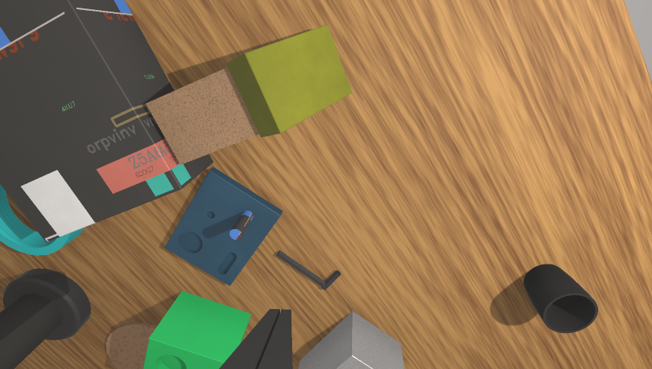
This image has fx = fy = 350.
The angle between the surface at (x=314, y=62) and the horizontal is 51 degrees.
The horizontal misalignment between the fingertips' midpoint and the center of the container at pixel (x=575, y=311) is 250 millimeters.
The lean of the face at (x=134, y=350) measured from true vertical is 90 degrees.
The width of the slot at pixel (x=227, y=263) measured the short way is 10 millimeters.
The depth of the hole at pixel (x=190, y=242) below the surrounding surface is 5 millimeters.
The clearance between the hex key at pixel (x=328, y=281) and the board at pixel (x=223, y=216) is 21 millimeters.
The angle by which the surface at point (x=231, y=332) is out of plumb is 0 degrees.
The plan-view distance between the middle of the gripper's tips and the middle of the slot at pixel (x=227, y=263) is 143 millimeters.
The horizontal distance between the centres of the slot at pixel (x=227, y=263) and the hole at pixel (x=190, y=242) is 43 millimeters.
